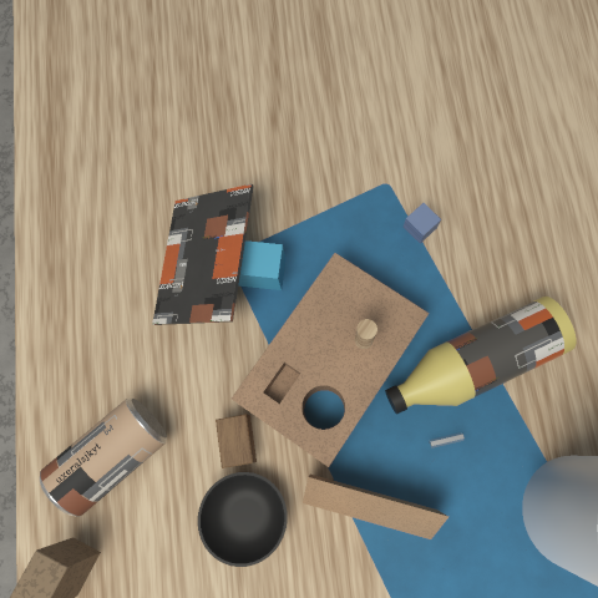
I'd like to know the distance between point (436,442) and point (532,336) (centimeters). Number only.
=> 16.2
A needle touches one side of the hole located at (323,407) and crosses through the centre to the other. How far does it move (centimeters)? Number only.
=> 4.7
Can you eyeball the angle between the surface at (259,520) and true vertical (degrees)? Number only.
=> 90
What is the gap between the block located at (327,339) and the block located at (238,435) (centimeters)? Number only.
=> 0.4
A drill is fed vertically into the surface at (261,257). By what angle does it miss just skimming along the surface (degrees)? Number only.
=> 90
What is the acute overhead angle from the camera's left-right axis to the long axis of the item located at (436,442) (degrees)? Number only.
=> 12
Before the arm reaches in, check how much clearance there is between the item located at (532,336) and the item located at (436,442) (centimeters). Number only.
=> 3.7
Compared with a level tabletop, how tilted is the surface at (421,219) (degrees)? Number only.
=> 0
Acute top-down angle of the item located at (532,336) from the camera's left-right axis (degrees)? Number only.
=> 24
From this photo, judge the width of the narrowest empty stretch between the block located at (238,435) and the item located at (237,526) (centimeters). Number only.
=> 0.7
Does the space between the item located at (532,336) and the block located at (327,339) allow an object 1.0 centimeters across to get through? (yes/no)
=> No
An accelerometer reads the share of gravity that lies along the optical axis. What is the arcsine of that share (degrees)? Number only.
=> 76
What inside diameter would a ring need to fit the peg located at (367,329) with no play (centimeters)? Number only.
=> 2.1
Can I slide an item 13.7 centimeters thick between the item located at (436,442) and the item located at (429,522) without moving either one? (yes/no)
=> No
